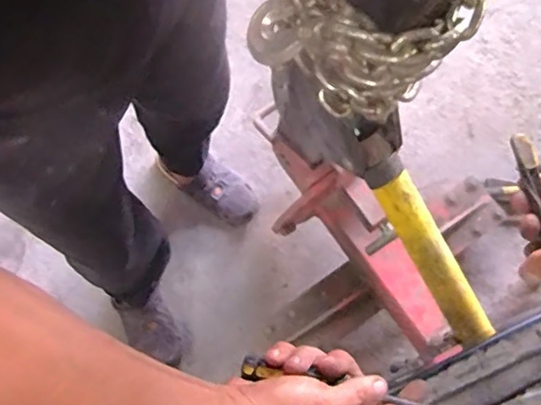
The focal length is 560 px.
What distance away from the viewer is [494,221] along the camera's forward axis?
115.1 centimetres

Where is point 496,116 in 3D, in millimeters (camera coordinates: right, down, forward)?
(544, -206, 1344)

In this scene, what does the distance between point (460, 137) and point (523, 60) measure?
0.266 m

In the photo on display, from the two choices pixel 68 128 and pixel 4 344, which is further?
pixel 68 128

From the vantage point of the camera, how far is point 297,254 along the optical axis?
1.262 meters

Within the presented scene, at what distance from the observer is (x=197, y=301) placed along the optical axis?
123.4 cm

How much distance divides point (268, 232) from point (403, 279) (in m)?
0.347

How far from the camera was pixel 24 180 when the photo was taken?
576 mm

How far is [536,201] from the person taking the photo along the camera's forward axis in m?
0.418

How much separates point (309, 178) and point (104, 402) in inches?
27.38

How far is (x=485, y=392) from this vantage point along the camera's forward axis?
0.506 m

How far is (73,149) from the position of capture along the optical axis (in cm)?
58.0

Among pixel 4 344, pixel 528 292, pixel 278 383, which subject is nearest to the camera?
pixel 4 344

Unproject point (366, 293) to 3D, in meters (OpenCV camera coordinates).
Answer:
(0.197, 0.186, 1.151)

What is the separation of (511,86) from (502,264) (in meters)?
0.443

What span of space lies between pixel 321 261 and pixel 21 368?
3.103ft

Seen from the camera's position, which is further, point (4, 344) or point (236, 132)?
point (236, 132)

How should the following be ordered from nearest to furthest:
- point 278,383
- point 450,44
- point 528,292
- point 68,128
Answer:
point 278,383, point 450,44, point 68,128, point 528,292

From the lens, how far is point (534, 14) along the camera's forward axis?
1406 mm

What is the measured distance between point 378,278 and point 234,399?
0.716 metres

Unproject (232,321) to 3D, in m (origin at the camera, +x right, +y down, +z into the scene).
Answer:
(-0.082, 0.258, 1.215)

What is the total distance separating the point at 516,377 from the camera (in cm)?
51.1

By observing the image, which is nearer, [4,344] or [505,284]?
[4,344]
